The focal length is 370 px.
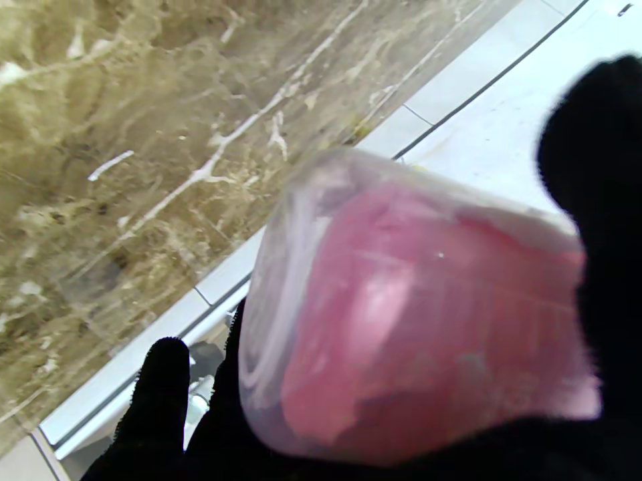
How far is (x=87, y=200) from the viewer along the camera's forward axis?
194mm

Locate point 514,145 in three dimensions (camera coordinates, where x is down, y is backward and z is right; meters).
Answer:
(-0.163, -0.626, 0.330)

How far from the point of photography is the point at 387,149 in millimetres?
623

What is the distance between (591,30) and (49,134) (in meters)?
0.98

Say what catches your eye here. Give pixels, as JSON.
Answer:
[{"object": "blurred pink cup", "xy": [420, 321]}]

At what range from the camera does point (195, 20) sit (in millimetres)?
165

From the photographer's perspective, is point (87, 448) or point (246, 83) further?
point (87, 448)

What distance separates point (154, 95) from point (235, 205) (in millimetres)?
164

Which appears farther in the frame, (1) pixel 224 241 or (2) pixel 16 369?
(1) pixel 224 241

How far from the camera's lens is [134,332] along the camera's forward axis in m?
0.38

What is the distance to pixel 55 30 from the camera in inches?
4.91

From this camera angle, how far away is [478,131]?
2.095 ft

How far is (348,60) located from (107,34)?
199mm

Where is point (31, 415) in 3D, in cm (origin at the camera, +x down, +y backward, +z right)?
(16.4, -33.3, -27.1)

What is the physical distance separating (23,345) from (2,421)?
120 mm

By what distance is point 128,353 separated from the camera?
0.43m

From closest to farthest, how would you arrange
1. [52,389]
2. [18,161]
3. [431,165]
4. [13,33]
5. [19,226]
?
[13,33], [18,161], [19,226], [52,389], [431,165]

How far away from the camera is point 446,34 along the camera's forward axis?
1.379 ft
